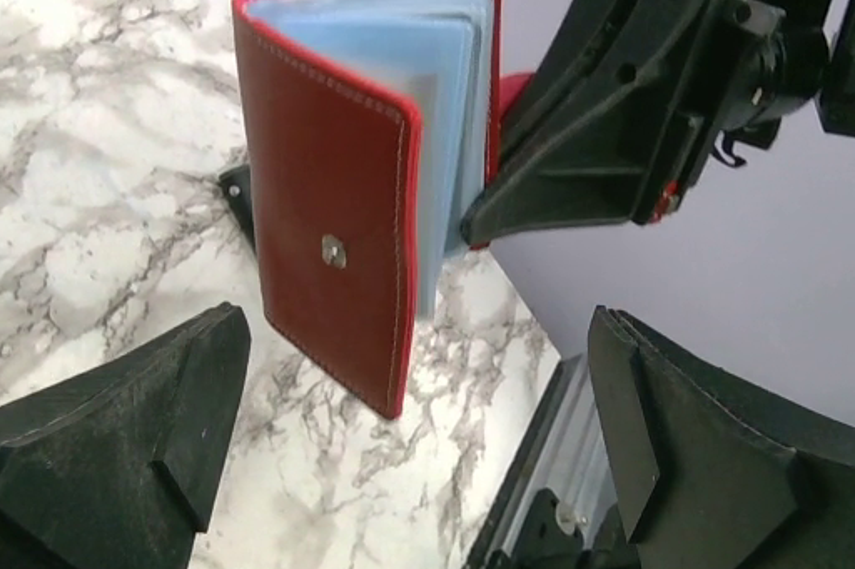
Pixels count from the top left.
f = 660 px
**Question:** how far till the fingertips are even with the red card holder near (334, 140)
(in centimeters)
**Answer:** 3.3

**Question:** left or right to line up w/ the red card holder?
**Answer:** left

